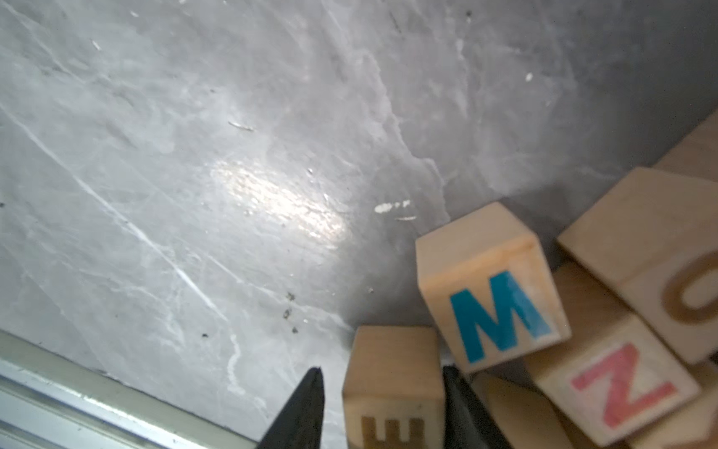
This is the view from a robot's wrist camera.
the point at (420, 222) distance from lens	9.3 cm.
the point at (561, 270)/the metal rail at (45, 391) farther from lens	The metal rail at (45, 391).
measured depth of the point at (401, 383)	8.5 cm.
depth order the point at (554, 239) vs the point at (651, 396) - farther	The point at (554, 239).
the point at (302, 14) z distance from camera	7.9 cm.
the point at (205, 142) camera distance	9.4 cm.
